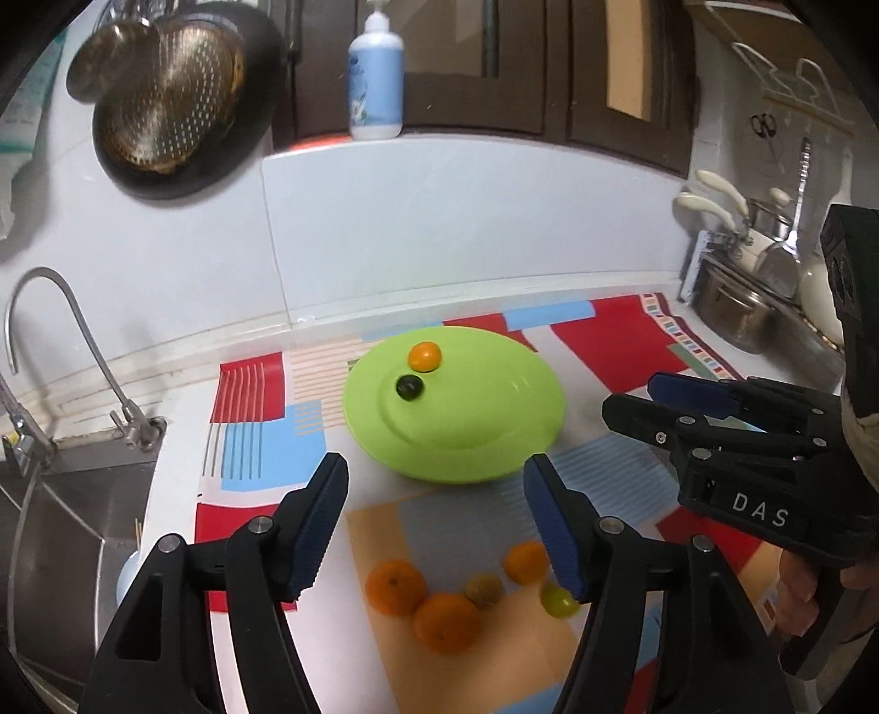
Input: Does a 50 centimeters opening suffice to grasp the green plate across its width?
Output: Yes.
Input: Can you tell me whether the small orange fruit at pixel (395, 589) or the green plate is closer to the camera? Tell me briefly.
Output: Closer: the small orange fruit
